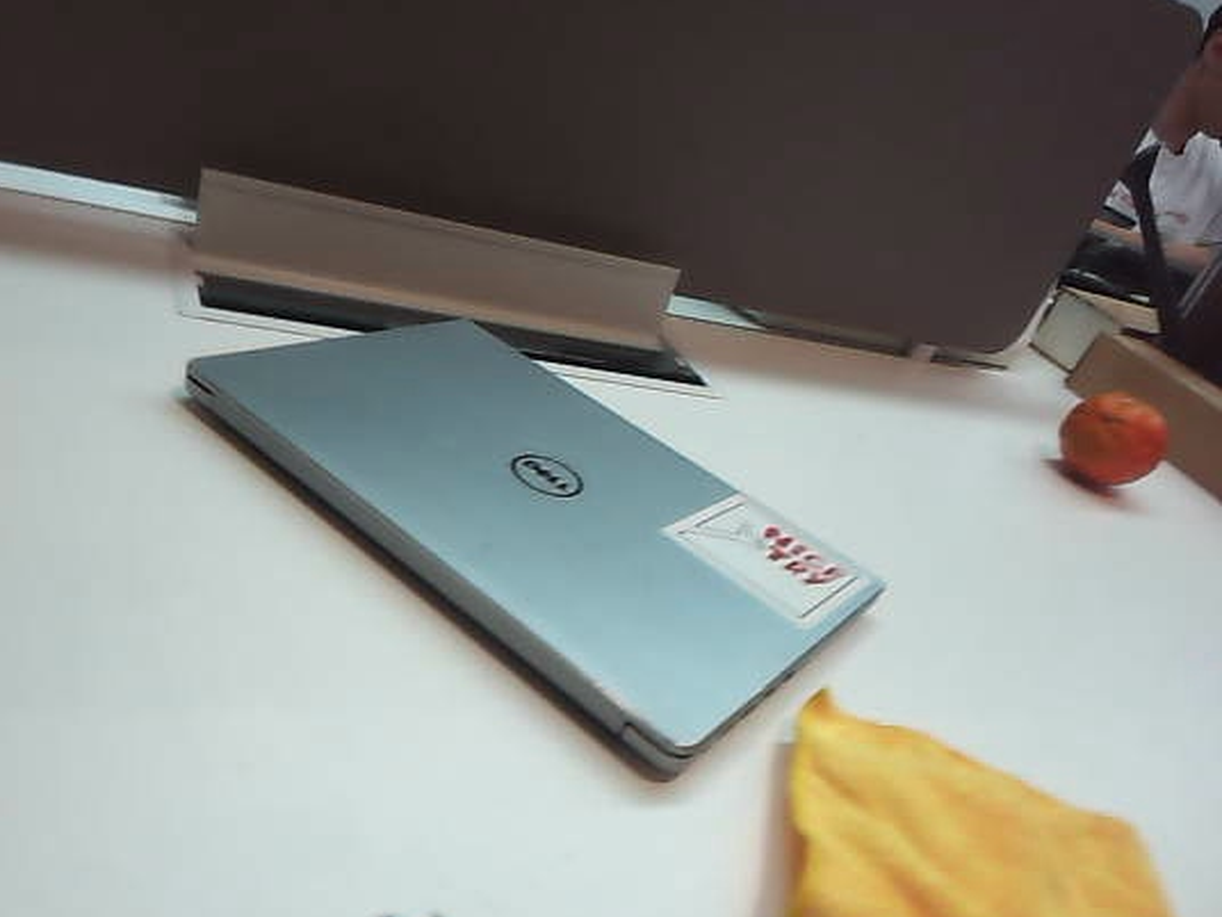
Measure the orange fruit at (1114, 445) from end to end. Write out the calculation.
Physical size ≈ 7.8 cm
Opposite edges: (1107, 392), (1120, 485)
Size in the image = √((1120 − 1107)² + (485 − 392)²) = 94 px
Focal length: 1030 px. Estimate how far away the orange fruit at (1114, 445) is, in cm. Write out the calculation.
Depth = focal length × physical size / size in the image = 1030 × 7.8 / 94 = 85.5 cm
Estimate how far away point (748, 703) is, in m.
0.45
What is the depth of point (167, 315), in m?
0.62
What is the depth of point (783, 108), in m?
0.80
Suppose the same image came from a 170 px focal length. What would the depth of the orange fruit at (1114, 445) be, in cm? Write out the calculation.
Depth = focal length × physical size / size in the image = 170 × 7.8 / 94 = 14.1 cm
